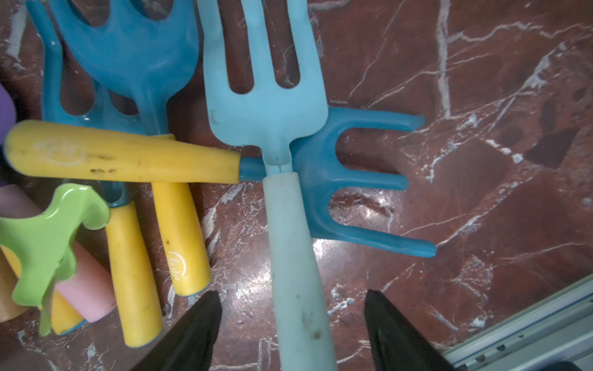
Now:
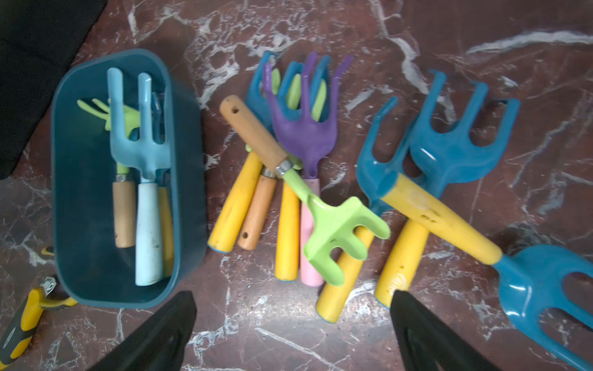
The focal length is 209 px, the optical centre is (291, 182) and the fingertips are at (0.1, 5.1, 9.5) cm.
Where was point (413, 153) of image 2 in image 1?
[99, 79]
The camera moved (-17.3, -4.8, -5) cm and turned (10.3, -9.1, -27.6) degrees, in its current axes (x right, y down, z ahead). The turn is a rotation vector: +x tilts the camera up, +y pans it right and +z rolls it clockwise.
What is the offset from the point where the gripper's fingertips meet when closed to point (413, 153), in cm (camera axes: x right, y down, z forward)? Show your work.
Match in image 1: (99, 79)
Lens distortion: small
With the camera's turn undone = (99, 79) rotated by (-10.3, 9.1, 27.6) degrees = (212, 74)
Disparity in x = 212 − 413 = -201 px
Pixels from centre = 212 − 291 = -79 px
Depth = (focal length × move right − pixels from centre × move ahead) / disparity = (209 × (-17.3) − (-79) × (-5)) / (-201) = (-3615.7 − 395) / (-201) = -4010.7 / (-201) = 20.0 cm
Right of the camera ≈ 11.7 cm
Down from the camera ≈ -2.5 cm
Offset = (right, down, depth) − fingertips = (11.7, -2.5, 20.0) − (0.1, 5.1, 9.5) = (11.6, -7.6, 10.5) cm
Between the fingers? no
